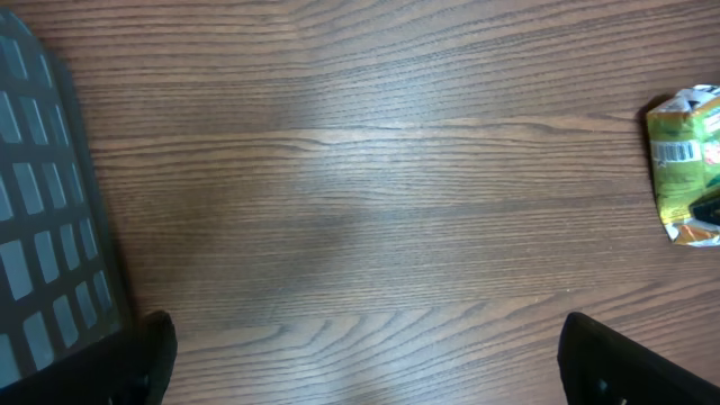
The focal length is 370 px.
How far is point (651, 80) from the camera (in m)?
0.324
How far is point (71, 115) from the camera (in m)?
0.255
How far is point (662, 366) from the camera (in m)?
0.064
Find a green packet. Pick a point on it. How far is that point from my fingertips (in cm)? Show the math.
Where the fingertips would meet: at (358, 333), depth ≈ 9.5 cm
Green packet: at (683, 122), depth ≈ 29.7 cm
Ahead = object depth − fingertip depth = 29.7 − 9.5 = 20.2 cm
Right of the fingertips ≈ 26.6 cm
Down from the fingertips ≈ -10.1 cm
Total distance = √(ahead² + right² + down²) = √(20.2² + 26.6² + (-10.1)²) = 34.9 cm
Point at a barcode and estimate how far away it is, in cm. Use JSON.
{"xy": [676, 152], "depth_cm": 30.8}
